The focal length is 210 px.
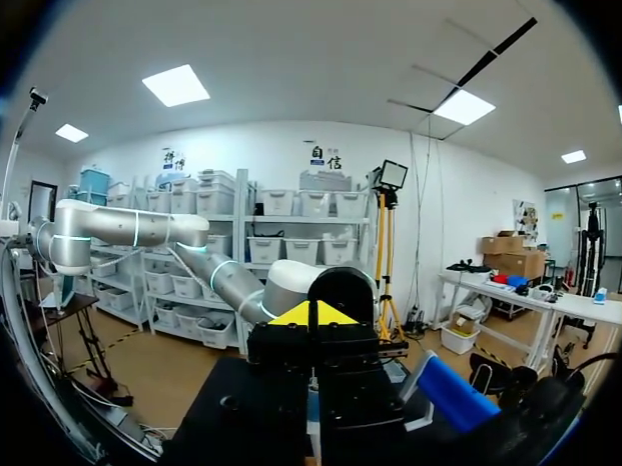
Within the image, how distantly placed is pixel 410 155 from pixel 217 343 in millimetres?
3115

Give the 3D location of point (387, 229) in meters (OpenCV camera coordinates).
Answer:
(0.865, -0.037, 2.299)

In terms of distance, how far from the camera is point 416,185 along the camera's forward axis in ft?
8.006

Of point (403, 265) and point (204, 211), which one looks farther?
point (403, 265)

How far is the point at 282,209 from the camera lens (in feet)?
5.961

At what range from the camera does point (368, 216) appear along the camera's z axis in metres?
1.911

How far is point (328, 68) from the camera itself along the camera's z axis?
1.402 meters

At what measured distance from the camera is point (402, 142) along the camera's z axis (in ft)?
8.001

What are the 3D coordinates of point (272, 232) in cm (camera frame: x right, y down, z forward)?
(-39.7, -0.5, 218.0)

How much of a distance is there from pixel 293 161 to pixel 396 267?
1.762 m

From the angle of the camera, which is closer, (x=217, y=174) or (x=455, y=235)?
(x=217, y=174)

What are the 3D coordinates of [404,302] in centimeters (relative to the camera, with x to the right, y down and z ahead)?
(118.8, 90.0, 242.0)

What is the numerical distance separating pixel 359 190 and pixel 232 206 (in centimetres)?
141.0

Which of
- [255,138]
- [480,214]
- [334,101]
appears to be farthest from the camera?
[480,214]

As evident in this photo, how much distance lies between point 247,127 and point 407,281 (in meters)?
2.784

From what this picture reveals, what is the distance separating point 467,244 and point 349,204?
84.04 inches

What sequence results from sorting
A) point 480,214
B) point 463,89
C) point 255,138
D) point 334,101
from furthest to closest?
point 480,214 → point 255,138 → point 334,101 → point 463,89

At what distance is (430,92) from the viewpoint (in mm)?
1511

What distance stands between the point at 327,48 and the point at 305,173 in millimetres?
1411

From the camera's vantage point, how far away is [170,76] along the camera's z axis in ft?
3.893

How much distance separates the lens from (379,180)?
1.573 m

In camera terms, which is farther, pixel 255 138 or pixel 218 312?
pixel 255 138

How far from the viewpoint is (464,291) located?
2498mm
